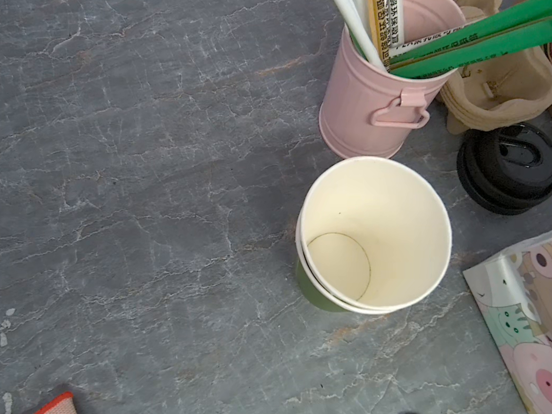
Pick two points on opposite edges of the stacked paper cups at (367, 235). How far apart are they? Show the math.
Actual span ≈ 9.2 cm
Edges: (294, 235), (451, 235)
Span in pixels = 451 − 294 = 157 px
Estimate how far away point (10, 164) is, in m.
0.341
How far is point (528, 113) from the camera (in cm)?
32.1
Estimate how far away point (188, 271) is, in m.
0.321
